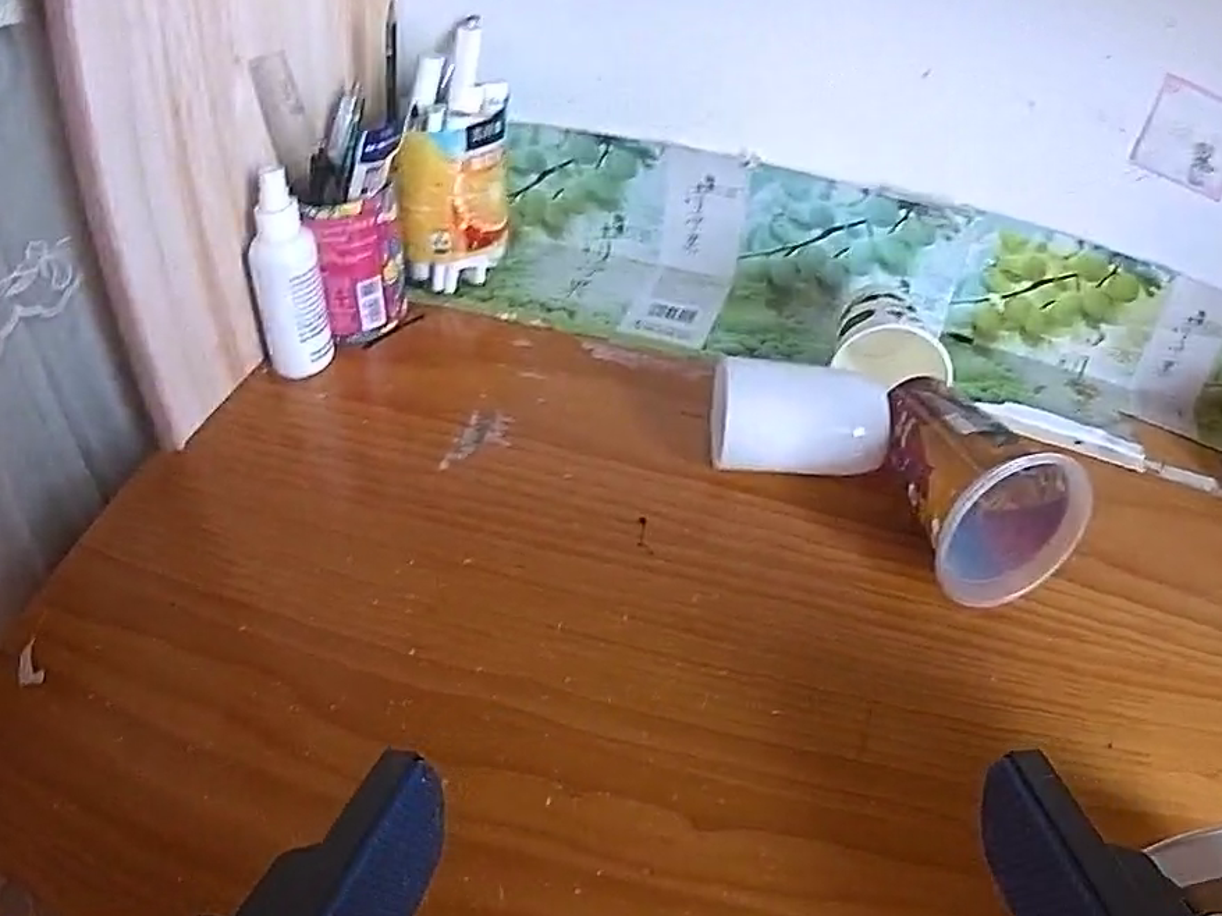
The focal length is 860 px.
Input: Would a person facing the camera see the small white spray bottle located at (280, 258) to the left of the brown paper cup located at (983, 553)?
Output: No.
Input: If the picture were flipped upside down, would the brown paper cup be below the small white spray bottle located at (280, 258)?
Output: No.
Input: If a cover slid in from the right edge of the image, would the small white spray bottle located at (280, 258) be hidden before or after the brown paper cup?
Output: After.
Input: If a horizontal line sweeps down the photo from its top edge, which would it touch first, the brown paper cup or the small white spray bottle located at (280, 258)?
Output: The small white spray bottle.
